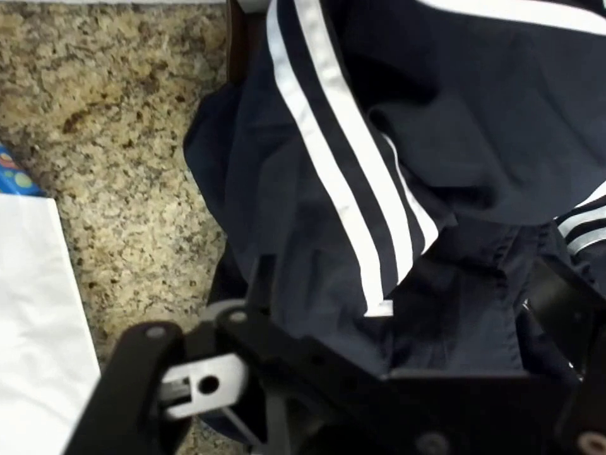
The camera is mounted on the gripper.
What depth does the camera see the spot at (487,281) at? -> 10.7 inches.
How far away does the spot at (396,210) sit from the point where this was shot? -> It's roughly 8.9 inches from the lens.
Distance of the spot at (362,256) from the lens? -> Estimated at 9.0 inches.
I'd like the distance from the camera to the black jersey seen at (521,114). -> Around 8.9 inches.
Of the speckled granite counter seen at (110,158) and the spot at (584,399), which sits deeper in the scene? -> It would be the speckled granite counter seen at (110,158).
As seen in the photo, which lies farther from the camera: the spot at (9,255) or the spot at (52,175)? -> Probably the spot at (52,175).
